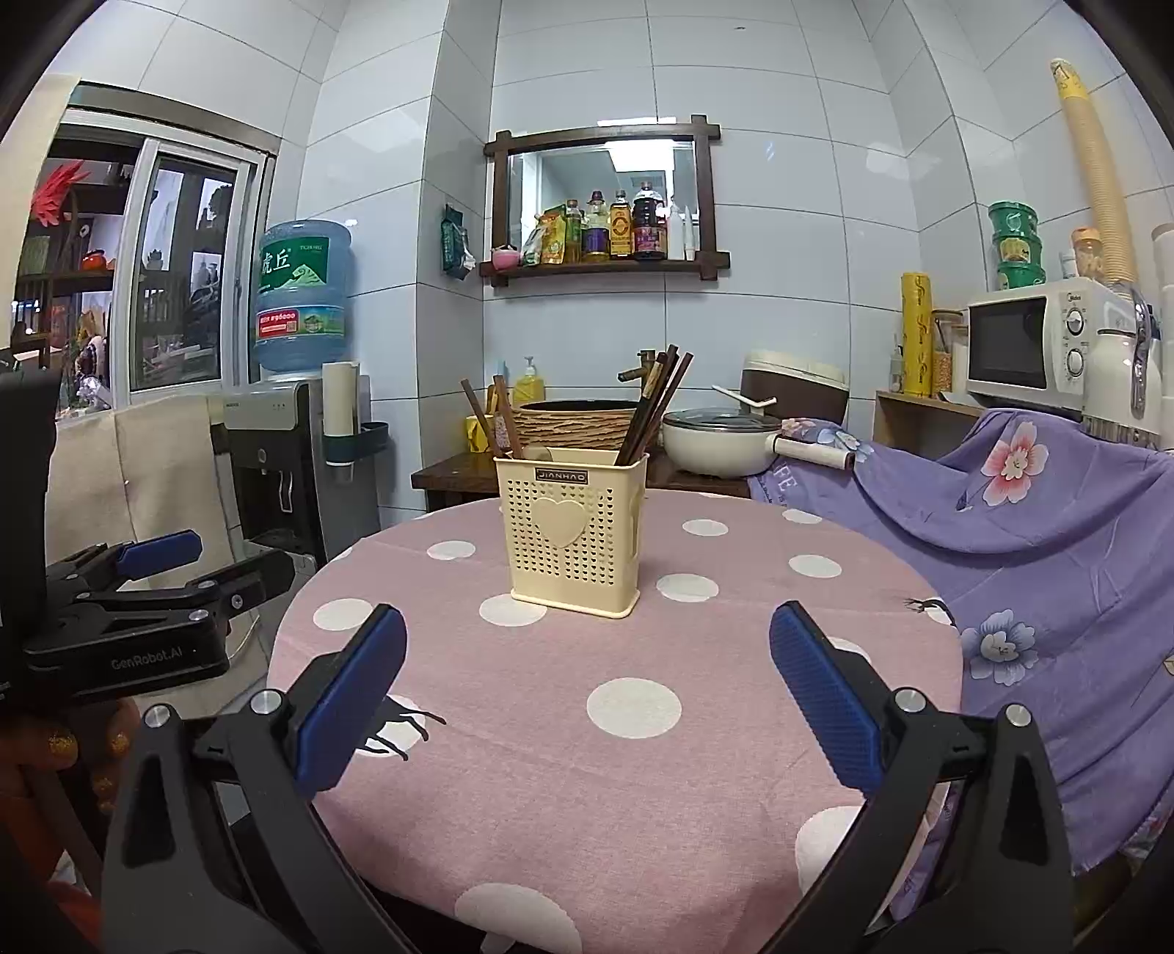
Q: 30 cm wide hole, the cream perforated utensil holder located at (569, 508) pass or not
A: yep
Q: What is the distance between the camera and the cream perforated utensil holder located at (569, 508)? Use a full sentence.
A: Looking through the camera, the cream perforated utensil holder located at (569, 508) is about 16.8 in away.
